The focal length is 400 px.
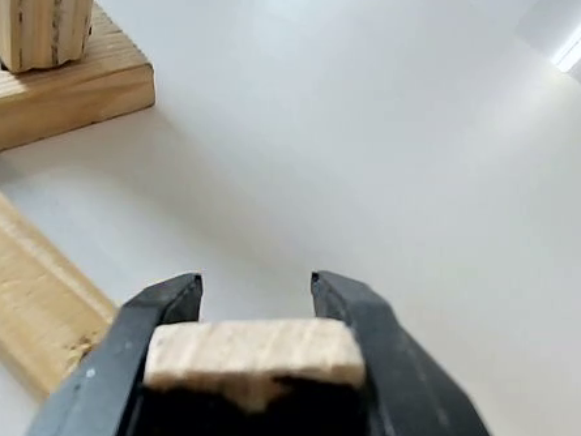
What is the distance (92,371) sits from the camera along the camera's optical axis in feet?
0.196

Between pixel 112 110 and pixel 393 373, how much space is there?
0.198 metres

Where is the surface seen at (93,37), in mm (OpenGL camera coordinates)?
(-100, 91, -208)

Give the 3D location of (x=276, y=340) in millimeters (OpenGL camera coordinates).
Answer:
(-2, -20, -64)

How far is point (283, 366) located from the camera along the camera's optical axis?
58mm

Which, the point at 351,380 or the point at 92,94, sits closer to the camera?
the point at 351,380

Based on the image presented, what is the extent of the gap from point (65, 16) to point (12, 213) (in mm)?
87

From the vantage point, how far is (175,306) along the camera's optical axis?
3.11 inches

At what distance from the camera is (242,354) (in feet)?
0.197

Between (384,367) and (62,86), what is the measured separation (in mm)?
188

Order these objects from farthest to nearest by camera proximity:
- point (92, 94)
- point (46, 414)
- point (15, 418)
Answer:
point (92, 94)
point (15, 418)
point (46, 414)

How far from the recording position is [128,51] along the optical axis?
20.9 cm

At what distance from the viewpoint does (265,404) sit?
58 millimetres

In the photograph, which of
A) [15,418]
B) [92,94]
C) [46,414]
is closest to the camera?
[46,414]

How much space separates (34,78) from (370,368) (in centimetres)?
19.1

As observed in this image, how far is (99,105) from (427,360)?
196 millimetres

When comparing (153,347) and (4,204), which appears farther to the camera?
(4,204)

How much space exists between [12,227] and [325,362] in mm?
134

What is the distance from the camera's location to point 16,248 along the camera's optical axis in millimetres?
135

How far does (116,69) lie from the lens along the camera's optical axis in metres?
0.198

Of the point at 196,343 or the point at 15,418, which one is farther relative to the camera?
the point at 15,418

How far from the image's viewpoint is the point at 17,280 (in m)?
0.129

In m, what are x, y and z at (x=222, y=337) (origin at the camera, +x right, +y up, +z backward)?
(-0.011, -0.020, -0.064)
